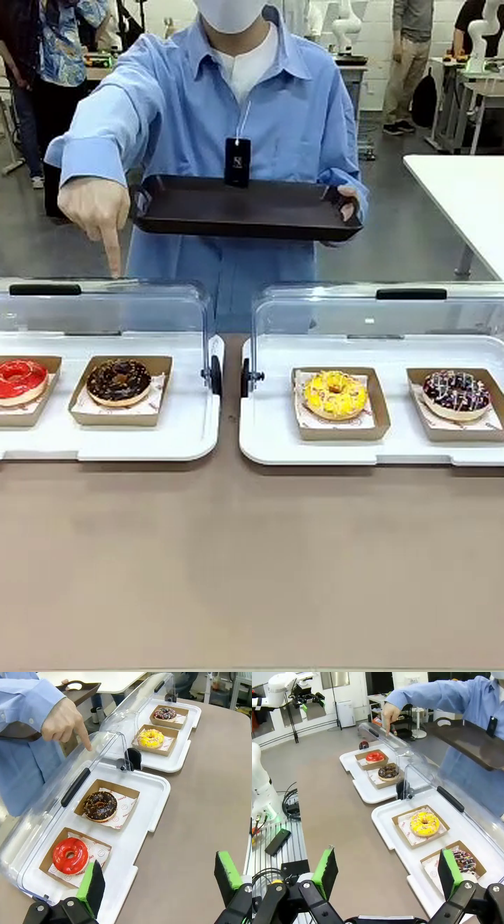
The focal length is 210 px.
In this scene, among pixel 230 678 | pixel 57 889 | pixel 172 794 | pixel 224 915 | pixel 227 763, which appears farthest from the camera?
pixel 230 678

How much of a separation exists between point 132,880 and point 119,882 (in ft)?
0.107

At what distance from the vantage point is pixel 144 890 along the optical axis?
1.452 ft

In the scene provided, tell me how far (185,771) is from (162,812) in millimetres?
175

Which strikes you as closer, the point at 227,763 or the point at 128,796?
the point at 128,796

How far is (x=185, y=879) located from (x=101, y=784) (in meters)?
0.355

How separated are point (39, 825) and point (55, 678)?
1554mm

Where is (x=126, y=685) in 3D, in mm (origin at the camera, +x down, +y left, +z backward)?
(-705, 7, -1173)

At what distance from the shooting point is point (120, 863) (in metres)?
0.483

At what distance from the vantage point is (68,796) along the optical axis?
14.59 inches

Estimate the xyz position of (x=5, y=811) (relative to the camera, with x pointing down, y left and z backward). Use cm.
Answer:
(12.3, 113.1, -172.9)

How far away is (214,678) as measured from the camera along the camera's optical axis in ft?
7.134

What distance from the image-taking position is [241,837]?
0.494 metres

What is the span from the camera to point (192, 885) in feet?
1.436

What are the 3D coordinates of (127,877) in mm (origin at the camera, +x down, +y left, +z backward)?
(177, -3, -445)

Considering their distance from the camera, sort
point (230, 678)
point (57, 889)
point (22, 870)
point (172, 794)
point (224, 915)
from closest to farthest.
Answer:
point (224, 915), point (22, 870), point (57, 889), point (172, 794), point (230, 678)

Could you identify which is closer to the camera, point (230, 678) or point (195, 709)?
point (195, 709)

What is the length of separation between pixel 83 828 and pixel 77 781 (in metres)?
0.198

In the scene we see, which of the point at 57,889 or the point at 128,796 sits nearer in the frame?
the point at 57,889

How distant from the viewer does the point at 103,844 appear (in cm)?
49.4

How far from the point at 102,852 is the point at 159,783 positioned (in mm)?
258

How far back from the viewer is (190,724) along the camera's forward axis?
0.793 m

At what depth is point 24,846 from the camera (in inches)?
13.24
